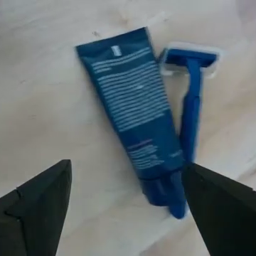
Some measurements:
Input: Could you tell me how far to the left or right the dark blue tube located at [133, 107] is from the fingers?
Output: The lateral move that lines the hand up with the dark blue tube located at [133, 107] is 0.006 m right.
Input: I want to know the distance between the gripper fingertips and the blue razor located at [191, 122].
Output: The Euclidean distance from the gripper fingertips to the blue razor located at [191, 122] is 0.064 m.
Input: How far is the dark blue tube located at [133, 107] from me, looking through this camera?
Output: The z-distance from the camera to the dark blue tube located at [133, 107] is 0.135 m.
